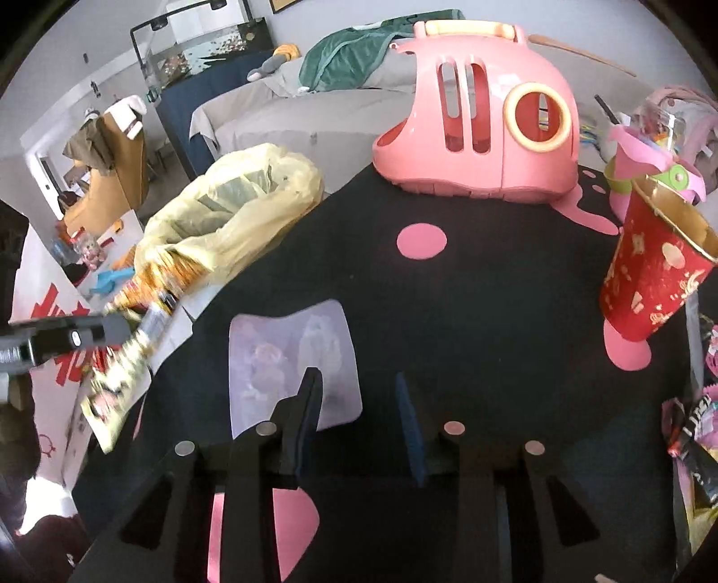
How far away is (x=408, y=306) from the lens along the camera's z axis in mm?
161

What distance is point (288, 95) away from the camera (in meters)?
1.36

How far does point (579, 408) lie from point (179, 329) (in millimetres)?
425

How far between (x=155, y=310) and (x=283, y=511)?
12.9cm

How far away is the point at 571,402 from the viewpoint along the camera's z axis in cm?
10.0

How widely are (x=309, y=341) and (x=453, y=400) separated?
8.7 cm

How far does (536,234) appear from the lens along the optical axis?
177mm

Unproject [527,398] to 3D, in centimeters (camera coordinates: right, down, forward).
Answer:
(8.2, 4.5, 10.9)

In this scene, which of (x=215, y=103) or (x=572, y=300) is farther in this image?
(x=215, y=103)

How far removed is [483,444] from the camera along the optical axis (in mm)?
67

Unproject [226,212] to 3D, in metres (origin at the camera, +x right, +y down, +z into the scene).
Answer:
(-0.203, -0.143, 0.379)

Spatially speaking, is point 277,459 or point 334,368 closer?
point 277,459

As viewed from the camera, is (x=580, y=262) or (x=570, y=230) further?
(x=570, y=230)

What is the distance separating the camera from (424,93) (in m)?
0.16

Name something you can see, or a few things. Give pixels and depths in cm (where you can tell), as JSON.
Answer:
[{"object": "bag", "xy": [234, 210]}, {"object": "pale purple card", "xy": [292, 354], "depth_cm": 15.6}, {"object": "grey bed", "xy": [292, 112], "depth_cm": 97.1}, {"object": "pink plastic basket", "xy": [475, 130]}]

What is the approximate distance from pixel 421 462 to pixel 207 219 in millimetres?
412

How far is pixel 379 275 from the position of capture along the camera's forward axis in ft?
0.60

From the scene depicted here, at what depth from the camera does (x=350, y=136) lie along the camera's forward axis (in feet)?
2.20
